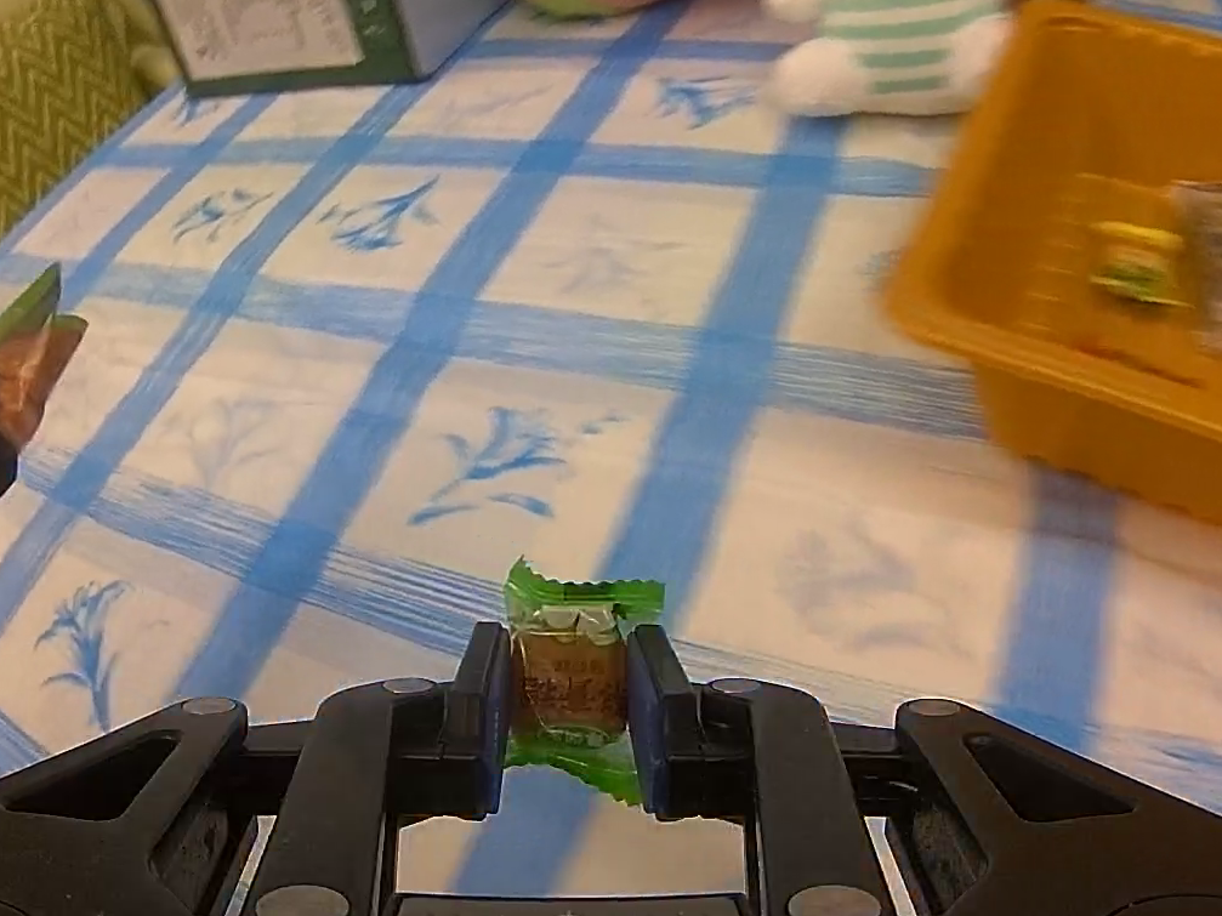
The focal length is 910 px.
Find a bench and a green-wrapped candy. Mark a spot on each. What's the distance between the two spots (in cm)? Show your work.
Bench: pixel (351, 365), depth: about 34.6 cm
Green-wrapped candy: pixel (578, 660), depth: about 13.2 cm
Gap in the image plane: about 10.4 cm
Depth gap = 34.6 - 13.2 = 21.4 cm
Distance = sqrt(gap in the image plane^2 + depth gap^2) = sqrt(10.4^2 + 21.4^2) = 23.8 cm
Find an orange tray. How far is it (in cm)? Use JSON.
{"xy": [1174, 426], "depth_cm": 18.5}
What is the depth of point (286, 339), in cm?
36.6
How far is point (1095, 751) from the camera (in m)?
0.192
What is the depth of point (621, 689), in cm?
13.0
